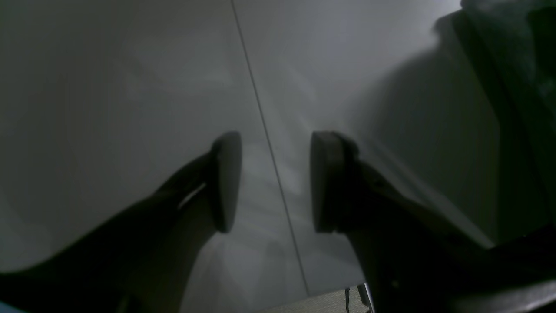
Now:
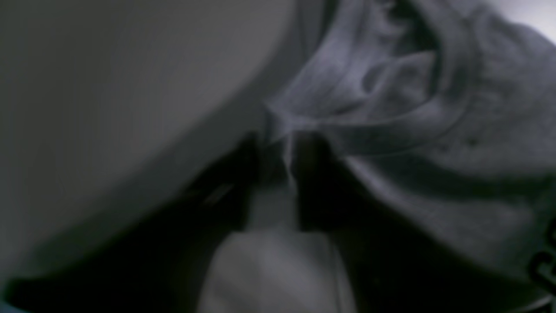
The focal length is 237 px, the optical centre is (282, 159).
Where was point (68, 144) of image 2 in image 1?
[32, 54]
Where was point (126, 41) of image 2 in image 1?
out of view
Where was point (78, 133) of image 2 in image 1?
[39, 43]
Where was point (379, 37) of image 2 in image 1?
out of view
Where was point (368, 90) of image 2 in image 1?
out of view
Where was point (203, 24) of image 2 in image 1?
out of view
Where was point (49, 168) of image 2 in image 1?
[20, 75]
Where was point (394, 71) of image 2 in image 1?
out of view
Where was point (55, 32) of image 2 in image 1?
out of view
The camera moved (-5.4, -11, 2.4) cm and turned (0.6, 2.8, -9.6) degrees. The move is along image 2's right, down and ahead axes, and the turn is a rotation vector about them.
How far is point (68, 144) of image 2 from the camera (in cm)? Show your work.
Same point in image 1: (32, 54)
Lens distortion: too large to triangulate
Estimated depth ≈ 16.0 cm
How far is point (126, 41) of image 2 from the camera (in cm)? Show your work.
Same point in image 1: out of view, so can't triangulate
Estimated depth ≈ 17.0 cm
